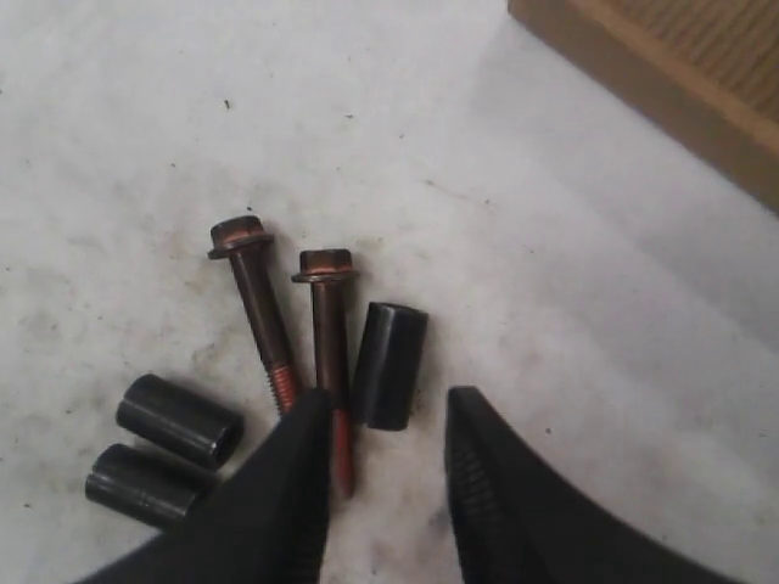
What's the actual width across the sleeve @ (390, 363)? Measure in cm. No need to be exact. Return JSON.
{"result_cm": 2}
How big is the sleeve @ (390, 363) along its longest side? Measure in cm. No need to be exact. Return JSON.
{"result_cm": 3}
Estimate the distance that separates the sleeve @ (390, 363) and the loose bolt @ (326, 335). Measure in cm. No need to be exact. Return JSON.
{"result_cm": 2}
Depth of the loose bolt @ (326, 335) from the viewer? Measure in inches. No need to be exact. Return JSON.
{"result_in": 7}
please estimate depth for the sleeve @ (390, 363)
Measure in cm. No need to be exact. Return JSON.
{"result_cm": 17}
